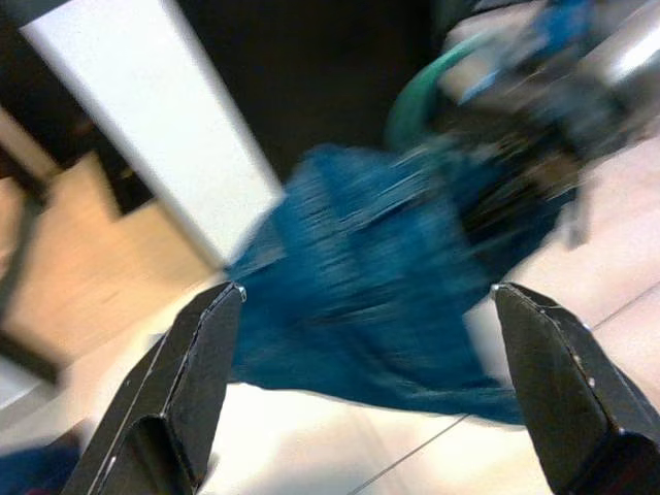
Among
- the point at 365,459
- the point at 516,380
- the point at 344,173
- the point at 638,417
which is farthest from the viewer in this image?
the point at 365,459

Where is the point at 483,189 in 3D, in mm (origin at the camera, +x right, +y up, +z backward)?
(88, 32, -240)

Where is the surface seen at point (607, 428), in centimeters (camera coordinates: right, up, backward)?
(4.5, -3.0, -6.7)

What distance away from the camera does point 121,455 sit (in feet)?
0.21

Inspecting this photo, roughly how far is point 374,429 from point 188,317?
3.173ft

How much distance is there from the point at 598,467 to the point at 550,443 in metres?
0.01

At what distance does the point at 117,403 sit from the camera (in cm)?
7.1

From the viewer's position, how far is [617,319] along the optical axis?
935mm

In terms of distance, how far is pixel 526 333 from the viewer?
0.10 m

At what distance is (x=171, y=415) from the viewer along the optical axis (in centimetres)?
6.9

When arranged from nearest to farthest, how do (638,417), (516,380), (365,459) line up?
(638,417) < (516,380) < (365,459)

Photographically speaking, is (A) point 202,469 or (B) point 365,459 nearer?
(A) point 202,469

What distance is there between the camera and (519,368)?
0.10 m

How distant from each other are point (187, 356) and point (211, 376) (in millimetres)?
11

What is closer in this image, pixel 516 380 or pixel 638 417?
pixel 638 417

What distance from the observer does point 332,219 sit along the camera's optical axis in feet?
0.85

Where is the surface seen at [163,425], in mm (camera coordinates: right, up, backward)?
(-27, -30, -68)

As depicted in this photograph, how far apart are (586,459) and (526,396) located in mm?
24

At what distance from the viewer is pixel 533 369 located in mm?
92

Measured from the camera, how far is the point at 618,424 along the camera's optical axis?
6.6cm

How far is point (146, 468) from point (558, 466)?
75 millimetres

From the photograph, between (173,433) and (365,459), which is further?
(365,459)
